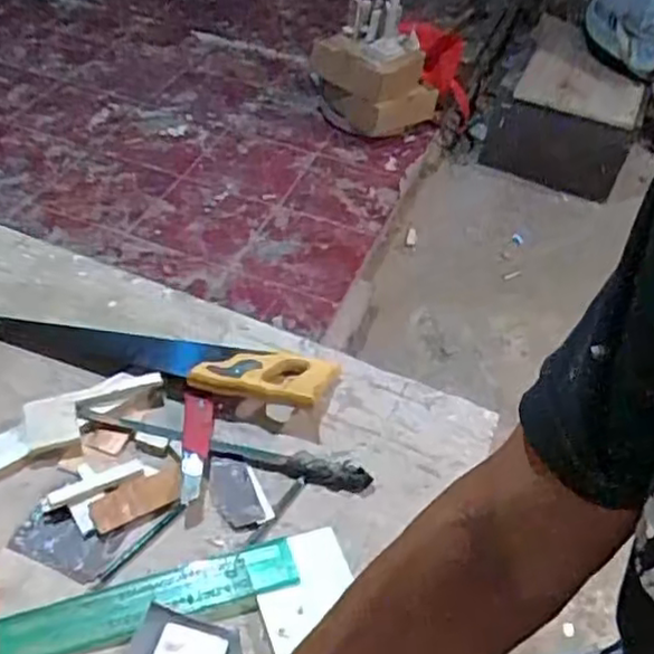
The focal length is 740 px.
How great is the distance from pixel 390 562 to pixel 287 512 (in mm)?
341

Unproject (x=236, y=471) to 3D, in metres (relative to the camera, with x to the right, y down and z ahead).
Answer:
(-0.092, 0.146, 0.746)

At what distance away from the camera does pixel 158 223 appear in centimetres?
204.2

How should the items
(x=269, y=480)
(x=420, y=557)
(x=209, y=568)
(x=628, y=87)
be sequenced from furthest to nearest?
(x=628, y=87)
(x=269, y=480)
(x=209, y=568)
(x=420, y=557)

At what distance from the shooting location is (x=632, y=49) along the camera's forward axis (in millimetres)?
2323

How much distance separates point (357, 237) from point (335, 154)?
0.41 m

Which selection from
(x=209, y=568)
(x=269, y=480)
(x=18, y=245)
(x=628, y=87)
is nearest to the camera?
(x=209, y=568)

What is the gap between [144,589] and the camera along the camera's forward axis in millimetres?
641

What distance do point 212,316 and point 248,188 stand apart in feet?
4.34

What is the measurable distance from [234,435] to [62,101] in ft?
6.81

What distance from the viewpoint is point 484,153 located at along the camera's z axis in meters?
2.44

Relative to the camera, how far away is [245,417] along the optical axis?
2.617ft

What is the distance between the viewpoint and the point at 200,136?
2386mm

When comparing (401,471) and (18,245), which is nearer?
(401,471)

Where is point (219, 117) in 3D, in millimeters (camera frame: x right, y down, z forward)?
(-365, -711, 2518)

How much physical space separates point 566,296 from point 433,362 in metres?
0.51

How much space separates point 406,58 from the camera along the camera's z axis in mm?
2236

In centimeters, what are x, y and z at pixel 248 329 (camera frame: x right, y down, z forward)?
(-9.5, 0.3, 89.4)

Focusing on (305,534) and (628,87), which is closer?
(305,534)

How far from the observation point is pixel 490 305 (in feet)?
6.64

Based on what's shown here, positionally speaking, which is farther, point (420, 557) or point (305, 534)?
point (305, 534)

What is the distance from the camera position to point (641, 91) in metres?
2.35

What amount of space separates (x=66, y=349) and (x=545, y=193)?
187.8 cm
